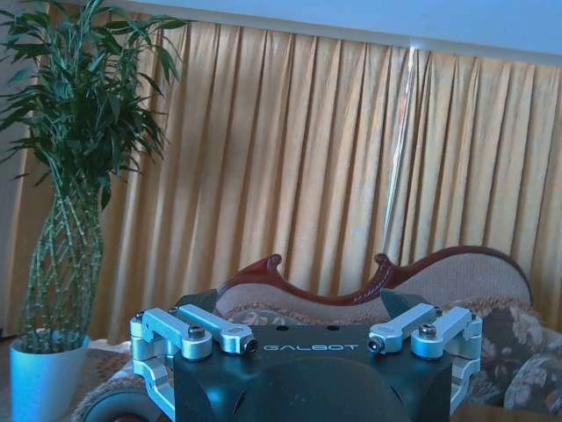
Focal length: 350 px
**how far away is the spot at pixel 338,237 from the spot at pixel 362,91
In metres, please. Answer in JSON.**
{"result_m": 1.012}

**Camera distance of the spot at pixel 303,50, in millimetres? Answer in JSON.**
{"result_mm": 2370}

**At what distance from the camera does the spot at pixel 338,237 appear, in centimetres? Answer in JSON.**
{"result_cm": 235.6}

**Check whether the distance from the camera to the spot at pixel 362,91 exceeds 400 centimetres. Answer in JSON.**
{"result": false}

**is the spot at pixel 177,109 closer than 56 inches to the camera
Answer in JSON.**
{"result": false}

